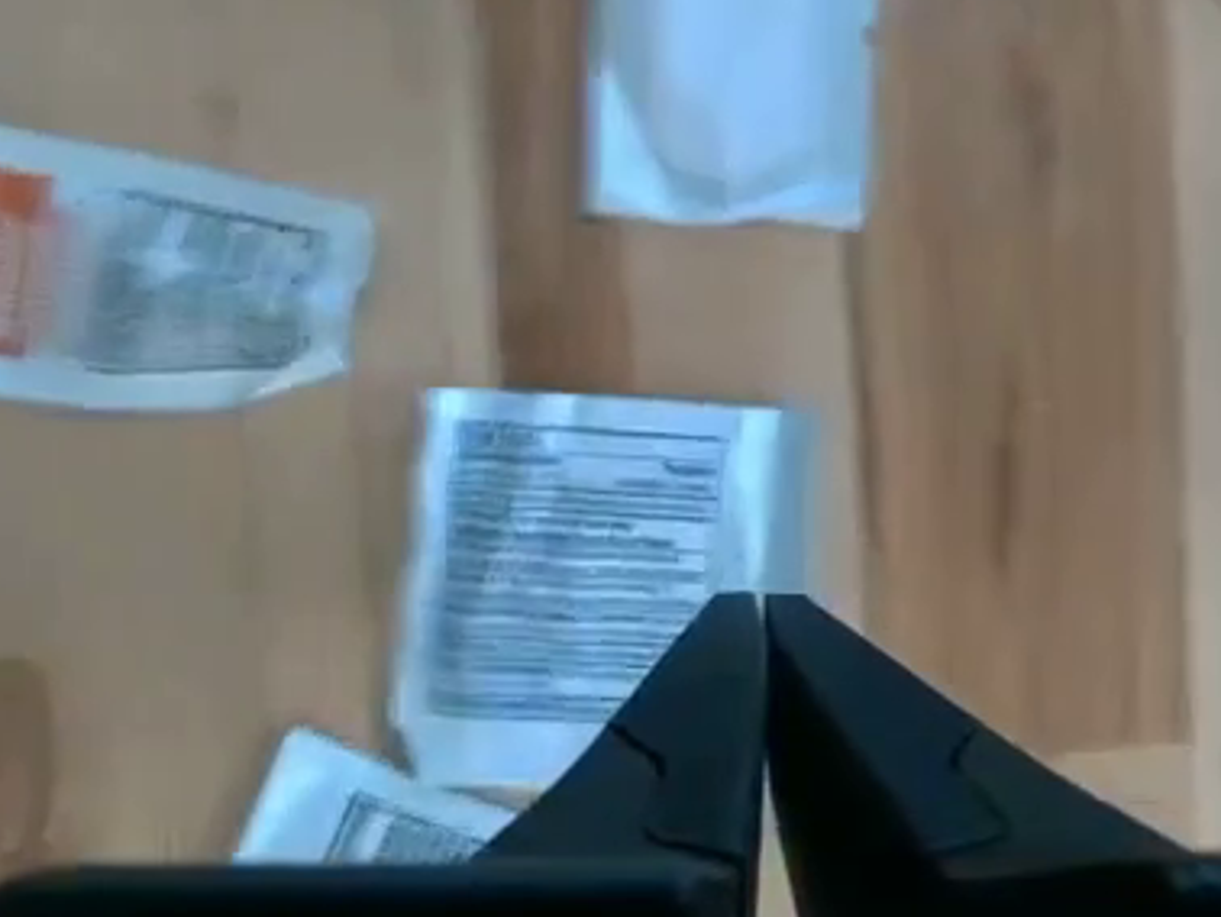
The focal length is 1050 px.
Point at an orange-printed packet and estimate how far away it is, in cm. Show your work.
Pixel: (88, 253)
Edge pixels: (60, 406), (107, 148)
Apparent size = sqrt((107 - 60)**2 + (406 - 148)**2) = 262 px
Actual size ~ 3.1 cm
Distance = focal length * actual size / apparent size = 1050 * 3.1 / 262 = 12.4 cm
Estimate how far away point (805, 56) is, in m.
0.129
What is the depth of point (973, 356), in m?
0.133
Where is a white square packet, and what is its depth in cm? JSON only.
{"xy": [586, 569], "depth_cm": 13.1}
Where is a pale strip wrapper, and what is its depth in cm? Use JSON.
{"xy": [731, 33], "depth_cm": 12.8}
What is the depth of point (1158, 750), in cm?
13.8
